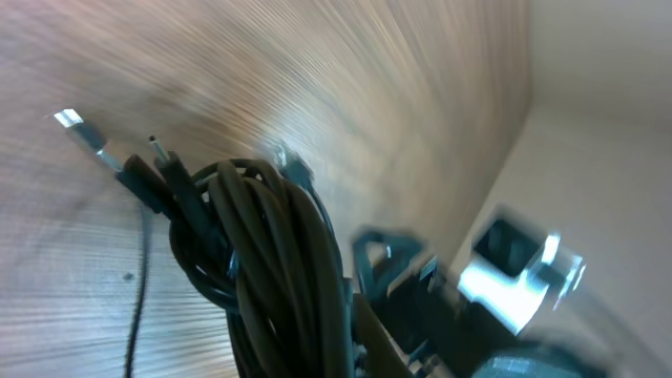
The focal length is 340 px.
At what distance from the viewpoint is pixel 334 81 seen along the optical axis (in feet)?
0.913

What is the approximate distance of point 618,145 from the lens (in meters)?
0.785

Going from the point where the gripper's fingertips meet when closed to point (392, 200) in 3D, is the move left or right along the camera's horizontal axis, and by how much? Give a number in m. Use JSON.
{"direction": "right", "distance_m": 0.074}

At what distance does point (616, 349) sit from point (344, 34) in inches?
33.53

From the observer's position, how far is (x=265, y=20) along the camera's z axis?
8.24 inches

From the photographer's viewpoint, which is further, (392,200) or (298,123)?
(392,200)

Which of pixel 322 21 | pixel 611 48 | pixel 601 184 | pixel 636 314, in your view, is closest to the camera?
pixel 322 21

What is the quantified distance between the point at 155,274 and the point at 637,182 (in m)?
0.951

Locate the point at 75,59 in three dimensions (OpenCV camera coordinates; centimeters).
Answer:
(-11.5, -5.7, 14.8)

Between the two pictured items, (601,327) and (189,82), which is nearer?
(189,82)

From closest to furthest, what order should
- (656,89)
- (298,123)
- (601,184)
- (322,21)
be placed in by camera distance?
(322,21), (298,123), (656,89), (601,184)

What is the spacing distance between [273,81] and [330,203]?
14.6 centimetres

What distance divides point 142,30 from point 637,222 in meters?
0.948

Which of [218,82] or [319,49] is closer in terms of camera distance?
[218,82]

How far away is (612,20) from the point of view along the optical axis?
50.9cm

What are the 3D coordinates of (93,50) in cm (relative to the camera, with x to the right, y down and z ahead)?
(-10.9, -6.3, 15.2)

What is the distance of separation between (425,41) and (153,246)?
1.045 ft

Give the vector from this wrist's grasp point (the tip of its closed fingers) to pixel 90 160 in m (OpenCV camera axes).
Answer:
(-0.122, -0.049, 0.073)

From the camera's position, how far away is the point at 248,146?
0.239 m

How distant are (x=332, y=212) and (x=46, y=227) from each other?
0.234 m

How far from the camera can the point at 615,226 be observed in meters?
0.744

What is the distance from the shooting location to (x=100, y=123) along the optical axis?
16.5cm

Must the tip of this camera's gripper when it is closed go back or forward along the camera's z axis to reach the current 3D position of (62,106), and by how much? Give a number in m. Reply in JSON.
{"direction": "forward", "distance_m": 0.056}

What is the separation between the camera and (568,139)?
83.8 cm

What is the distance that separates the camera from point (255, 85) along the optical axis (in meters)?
0.223

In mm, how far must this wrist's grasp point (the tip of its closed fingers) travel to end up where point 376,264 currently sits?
164

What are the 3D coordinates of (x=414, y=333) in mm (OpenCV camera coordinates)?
(53, 98, 231)
